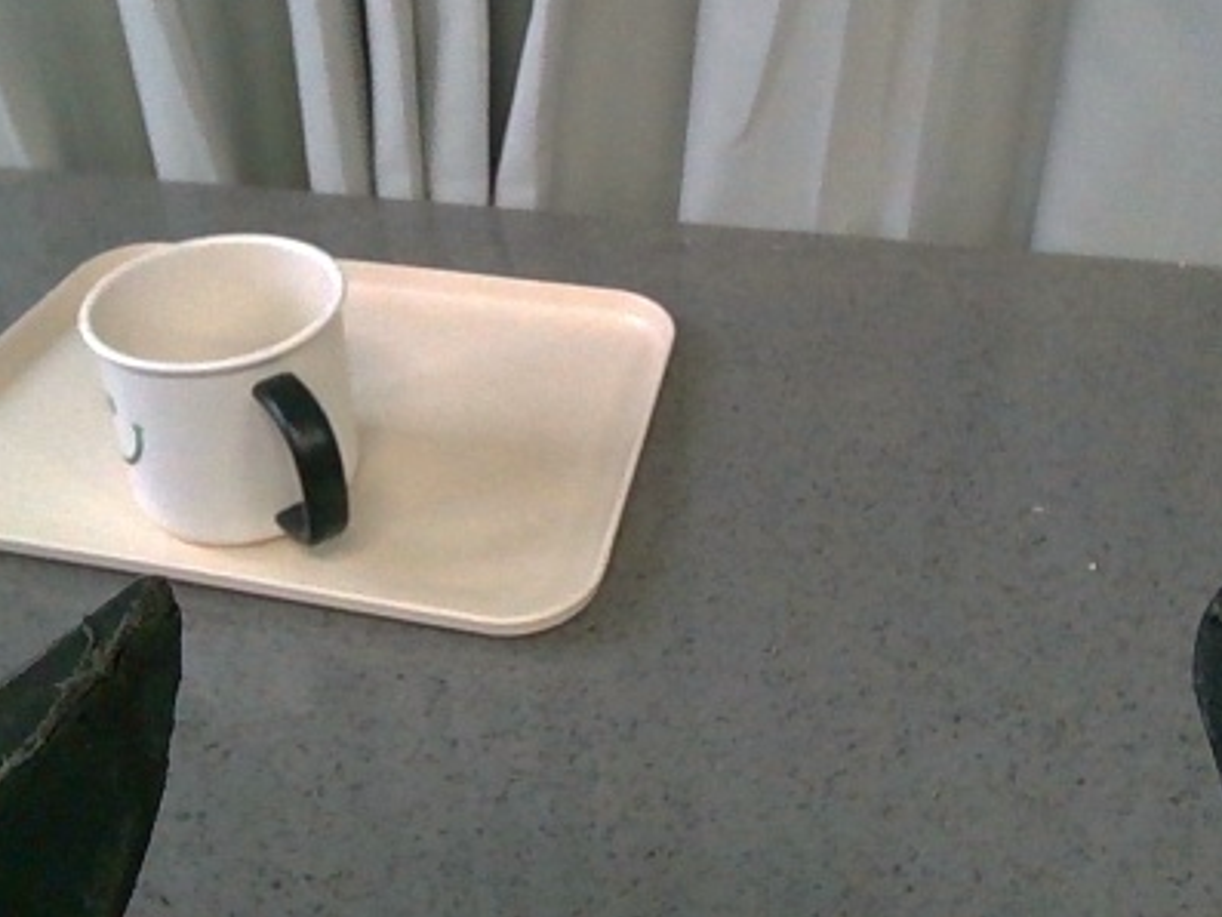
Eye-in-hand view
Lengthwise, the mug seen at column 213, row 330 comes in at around 122 millimetres.
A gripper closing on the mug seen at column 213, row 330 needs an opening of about 84 millimetres.
